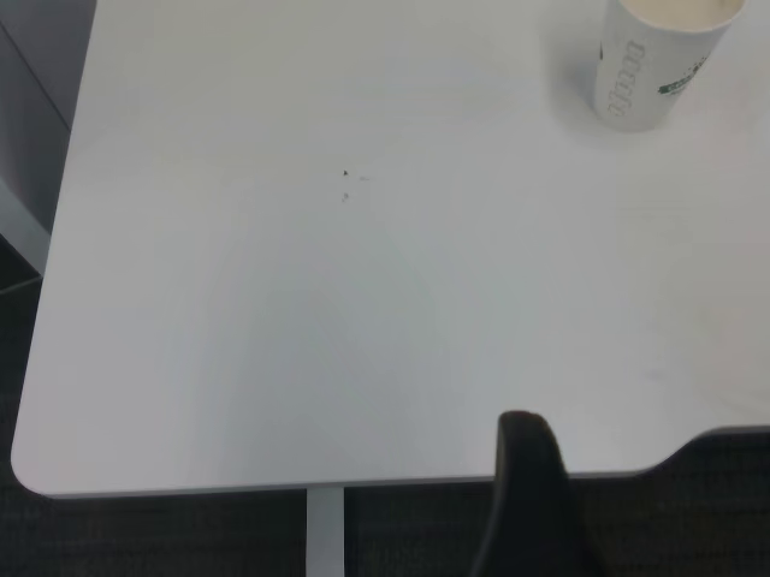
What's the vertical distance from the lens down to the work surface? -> 47.6 centimeters.
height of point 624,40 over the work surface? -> 9.4 centimeters.
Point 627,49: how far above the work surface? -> 8.9 centimeters.
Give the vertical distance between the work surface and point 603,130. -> 0.0 centimeters.
